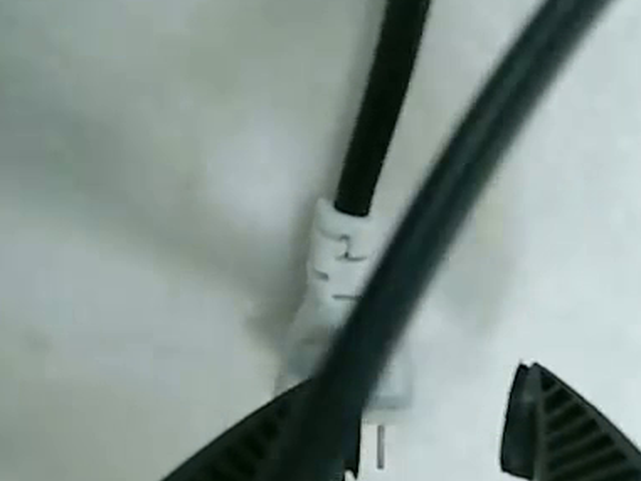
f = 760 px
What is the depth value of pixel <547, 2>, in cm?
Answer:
9.1 centimeters
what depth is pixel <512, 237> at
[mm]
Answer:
115 millimeters
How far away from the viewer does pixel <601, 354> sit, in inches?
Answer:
5.1 inches
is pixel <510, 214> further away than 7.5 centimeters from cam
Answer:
yes
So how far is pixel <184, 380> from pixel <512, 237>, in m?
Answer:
0.070 meters
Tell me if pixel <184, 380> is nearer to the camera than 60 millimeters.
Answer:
no
